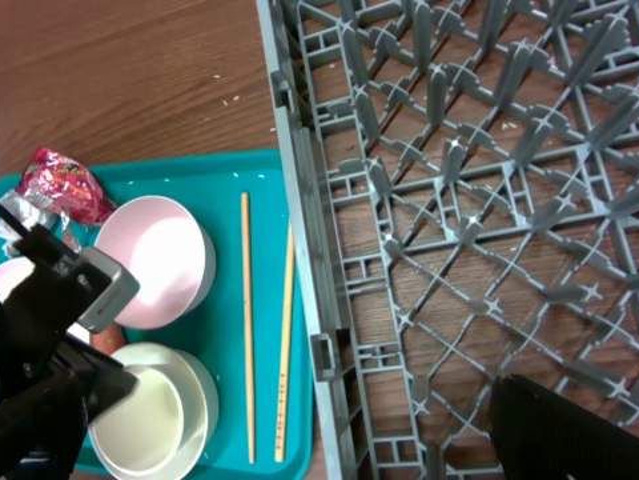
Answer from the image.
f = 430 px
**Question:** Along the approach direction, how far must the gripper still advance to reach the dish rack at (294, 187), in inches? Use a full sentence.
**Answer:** The approach depth from the fingertips to the dish rack at (294, 187) is about 8.3 inches.

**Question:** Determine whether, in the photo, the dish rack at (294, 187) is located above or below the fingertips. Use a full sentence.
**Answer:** In the photo, the dish rack at (294, 187) is above the fingertips.

